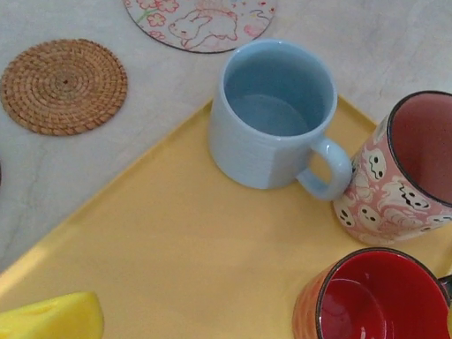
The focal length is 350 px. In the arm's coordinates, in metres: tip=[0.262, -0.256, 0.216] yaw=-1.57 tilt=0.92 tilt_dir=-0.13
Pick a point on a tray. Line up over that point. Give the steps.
Tray: at (198, 261)
Going straight down, the gripper lands at: (229, 334)
Offset right in the image ≈ -0.028 m
Offset up in the image ≈ 0.055 m
Image right, in the arm's axes = (cos(yaw), sin(yaw)) = (cos(-1.57), sin(-1.57)) = (0.001, -1.000)
Image up, in the arm's axes = (-sin(yaw), cos(yaw)) = (1.000, 0.001)
Move = offset right × image right + offset up × image up = -0.028 × (0.001, -1.000) + 0.055 × (1.000, 0.001) = (0.055, 0.028) m
Target = tip + move = (0.262, -0.256) + (0.055, 0.028) = (0.317, -0.228) m
Length of the move = √(0.055² + 0.028²) = 0.062 m
Lined up to begin with (within 0.02 m)? 0.062 ≥ 0.02, so no
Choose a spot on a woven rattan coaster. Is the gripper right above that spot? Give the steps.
Woven rattan coaster: at (62, 87)
Going straight down, the gripper lands at: (229, 334)
Offset right in the image ≈ -0.165 m
Offset up in the image ≈ 0.207 m
Image right, in the arm's axes = (cos(yaw), sin(yaw)) = (cos(-1.57), sin(-1.57)) = (0.001, -1.000)
Image up, in the arm's axes = (-sin(yaw), cos(yaw)) = (1.000, 0.001)
Move = offset right × image right + offset up × image up = -0.165 × (0.001, -1.000) + 0.207 × (1.000, 0.001) = (0.207, 0.165) m
Target = tip + move = (0.262, -0.256) + (0.207, 0.165) = (0.469, -0.091) m
Length of the move = √(0.207² + 0.165²) = 0.265 m
Lined up (within 0.02 m)? 0.265 ≥ 0.02, so no
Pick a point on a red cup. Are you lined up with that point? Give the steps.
Red cup: at (370, 317)
Going straight down, the gripper lands at: (229, 334)
Offset right in the image ≈ 0.112 m
Offset up in the image ≈ 0.013 m
Image right, in the arm's axes = (cos(yaw), sin(yaw)) = (cos(-1.57), sin(-1.57)) = (0.001, -1.000)
Image up, in the arm's axes = (-sin(yaw), cos(yaw)) = (1.000, 0.001)
Move = offset right × image right + offset up × image up = 0.112 × (0.001, -1.000) + 0.013 × (1.000, 0.001) = (0.013, -0.112) m
Target = tip + move = (0.262, -0.256) + (0.013, -0.112) = (0.275, -0.368) m
Length of the move = √(0.013² + (-0.112)²) = 0.113 m
Lined up (within 0.02 m)? 0.113 ≥ 0.02, so no
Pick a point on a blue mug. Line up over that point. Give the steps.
Blue mug: at (274, 105)
Going straight down, the gripper lands at: (229, 334)
Offset right in the image ≈ 0.033 m
Offset up in the image ≈ 0.207 m
Image right, in the arm's axes = (cos(yaw), sin(yaw)) = (cos(-1.57), sin(-1.57)) = (0.001, -1.000)
Image up, in the arm's axes = (-sin(yaw), cos(yaw)) = (1.000, 0.001)
Move = offset right × image right + offset up × image up = 0.033 × (0.001, -1.000) + 0.207 × (1.000, 0.001) = (0.207, -0.033) m
Target = tip + move = (0.262, -0.256) + (0.207, -0.033) = (0.469, -0.289) m
Length of the move = √(0.207² + (-0.033)²) = 0.210 m
Lined up to begin with (within 0.02 m)? 0.210 ≥ 0.02, so no
